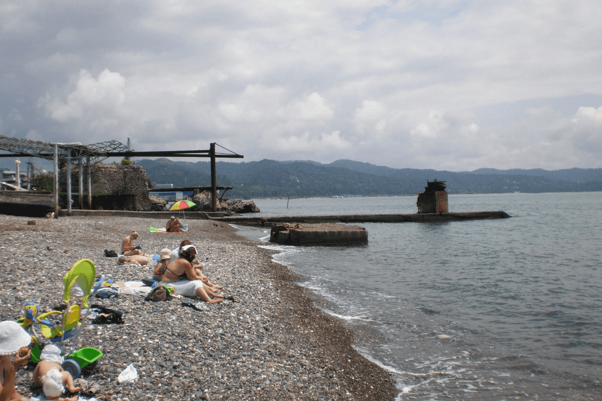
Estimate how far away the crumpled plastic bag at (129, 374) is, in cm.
437.1
